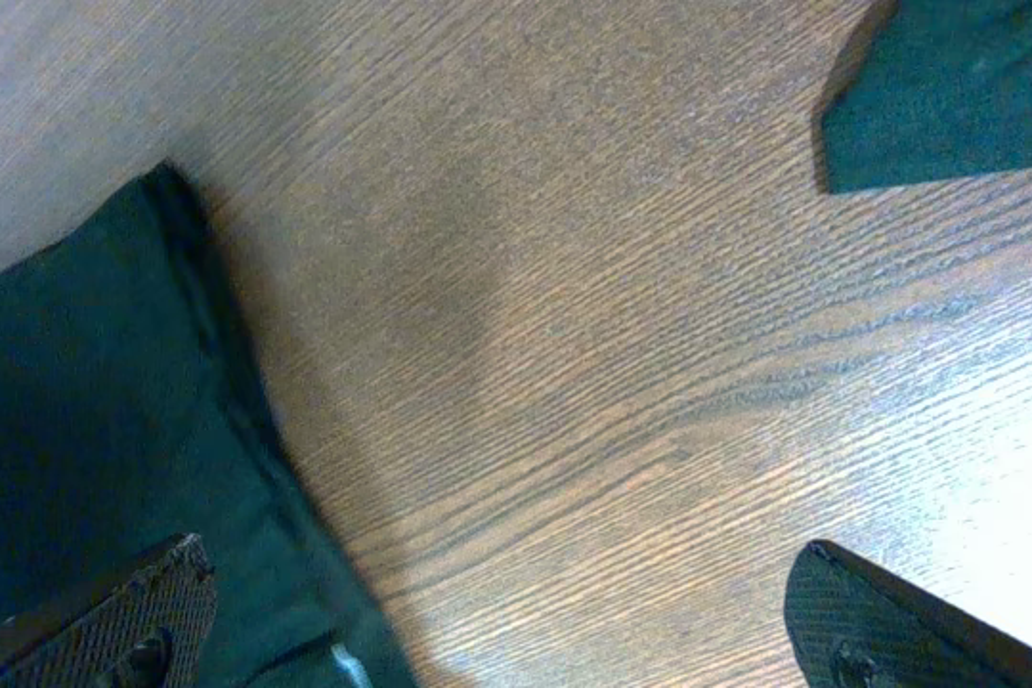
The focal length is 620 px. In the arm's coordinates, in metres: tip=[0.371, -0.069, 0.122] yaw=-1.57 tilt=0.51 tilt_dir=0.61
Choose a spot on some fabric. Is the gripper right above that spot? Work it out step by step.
Fabric: pixel (86, 438)
Going straight down, the gripper lands at: (612, 433)
Gap right in the picture: about -0.258 m
Gap up in the picture: about -0.018 m
Picture right, in the arm's axes = (cos(yaw), sin(yaw)) = (cos(-1.57), sin(-1.57)) = (0.001, -1.000)
Picture up, in the arm's axes = (-sin(yaw), cos(yaw)) = (1.000, 0.001)
Move = gap right * picture right + gap up * picture up = -0.258 * (0.001, -1.000) + (-0.018) * (1.000, 0.001) = (-0.018, 0.258) m
New position = tip + move = (0.371, -0.069) + (-0.018, 0.258) = (0.353, 0.189) m
Distance to move = sqrt((-0.018)^2 + 0.258^2) = 0.259 m
Lined up (within 0.02 m)? 0.259 >= 0.02, so no
